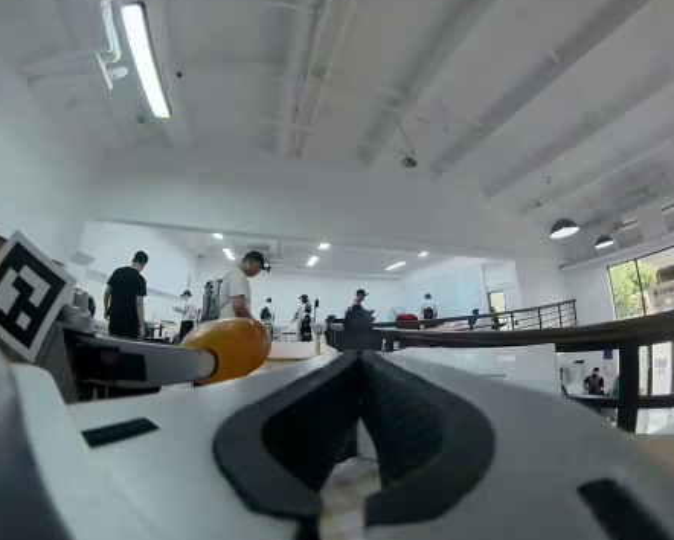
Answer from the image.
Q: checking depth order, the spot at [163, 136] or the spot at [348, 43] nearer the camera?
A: spot at [348, 43]
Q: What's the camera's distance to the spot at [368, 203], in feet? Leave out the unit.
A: 11.8
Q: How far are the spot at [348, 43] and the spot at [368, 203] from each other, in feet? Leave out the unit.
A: 7.6
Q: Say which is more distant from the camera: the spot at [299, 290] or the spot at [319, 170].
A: spot at [299, 290]
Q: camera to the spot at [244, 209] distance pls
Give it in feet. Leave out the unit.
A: 10.1
